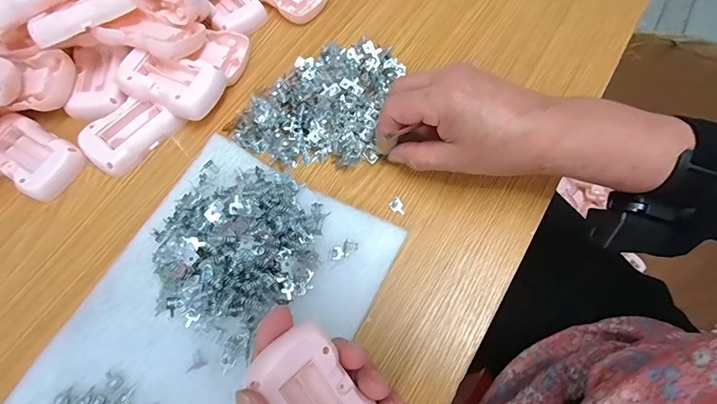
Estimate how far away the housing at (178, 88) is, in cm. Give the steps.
Edge pixels: (122, 60), (218, 100)
Physical size: about 9.1 cm
Size in pixels = sqrt((218 - 122)^2 + (100 - 60)^2) = 104 px
Focal length: about 390 px
Distance from the camera = focal length * physical size / size in pixels = 390 * 9.1 / 104 = 34.1 cm
